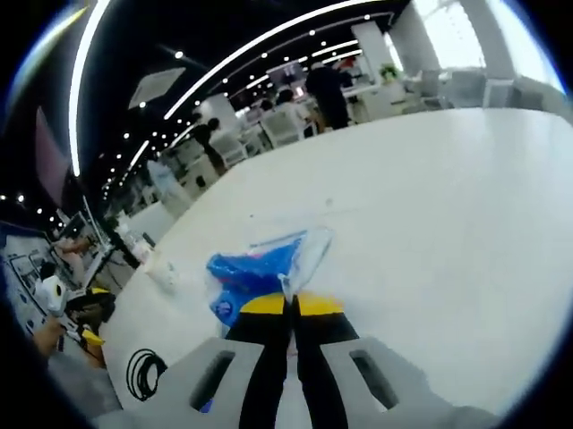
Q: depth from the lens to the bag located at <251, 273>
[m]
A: The bag located at <251, 273> appears at a camera distance of 0.137 m.
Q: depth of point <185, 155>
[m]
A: Point <185, 155> appears at a camera distance of 4.541 m.
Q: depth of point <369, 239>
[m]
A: Point <369, 239> appears at a camera distance of 0.251 m.
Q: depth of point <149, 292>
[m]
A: Point <149, 292> appears at a camera distance of 0.378 m.
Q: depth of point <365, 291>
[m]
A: Point <365, 291> appears at a camera distance of 0.192 m.
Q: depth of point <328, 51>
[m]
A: Point <328, 51> appears at a camera distance of 3.983 m.
